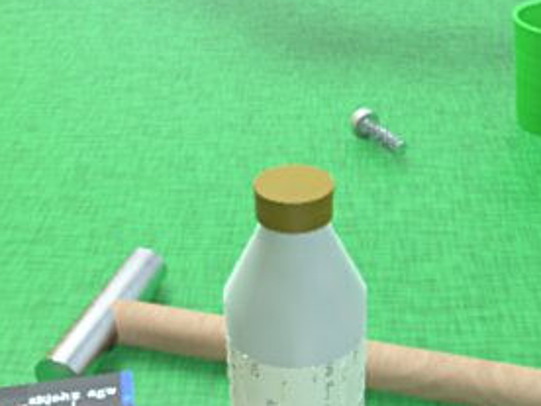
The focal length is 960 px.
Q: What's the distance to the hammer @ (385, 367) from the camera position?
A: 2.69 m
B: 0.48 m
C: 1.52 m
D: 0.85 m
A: B: 0.48 m
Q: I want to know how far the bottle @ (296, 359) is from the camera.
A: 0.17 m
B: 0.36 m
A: B: 0.36 m
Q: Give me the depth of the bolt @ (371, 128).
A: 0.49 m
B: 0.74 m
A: B: 0.74 m
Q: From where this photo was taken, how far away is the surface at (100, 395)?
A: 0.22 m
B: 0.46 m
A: B: 0.46 m
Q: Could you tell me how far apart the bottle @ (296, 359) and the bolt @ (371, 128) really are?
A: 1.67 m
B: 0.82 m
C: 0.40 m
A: C: 0.40 m
